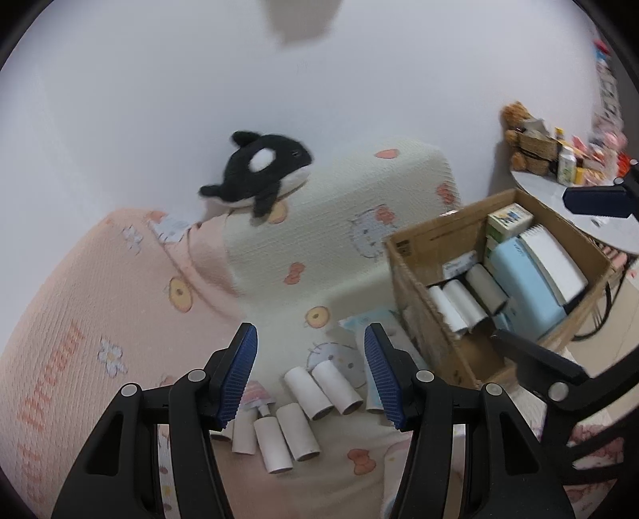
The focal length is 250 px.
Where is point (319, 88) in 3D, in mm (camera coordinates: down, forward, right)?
(-383, 430, 10)

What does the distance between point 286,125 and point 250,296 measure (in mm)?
385

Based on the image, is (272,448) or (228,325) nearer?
(272,448)

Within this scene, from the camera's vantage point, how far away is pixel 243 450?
0.31m

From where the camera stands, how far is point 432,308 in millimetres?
249

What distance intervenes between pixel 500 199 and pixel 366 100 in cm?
36.4

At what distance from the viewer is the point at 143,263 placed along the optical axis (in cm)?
38.4

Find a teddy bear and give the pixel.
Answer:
[515, 115]

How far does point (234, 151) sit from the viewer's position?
463 mm

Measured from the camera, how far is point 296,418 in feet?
1.11

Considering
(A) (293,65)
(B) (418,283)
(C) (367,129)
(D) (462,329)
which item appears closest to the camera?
(B) (418,283)

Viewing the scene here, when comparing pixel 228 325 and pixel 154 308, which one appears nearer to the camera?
pixel 154 308

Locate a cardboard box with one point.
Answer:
(415, 280)

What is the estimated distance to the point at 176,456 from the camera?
40 millimetres

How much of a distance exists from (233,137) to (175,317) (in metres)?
0.36

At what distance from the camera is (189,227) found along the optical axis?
47.8 cm

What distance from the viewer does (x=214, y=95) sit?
0.38 m

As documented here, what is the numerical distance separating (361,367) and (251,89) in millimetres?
587

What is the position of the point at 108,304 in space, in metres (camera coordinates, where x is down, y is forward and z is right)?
(0.060, 0.278, -0.321)
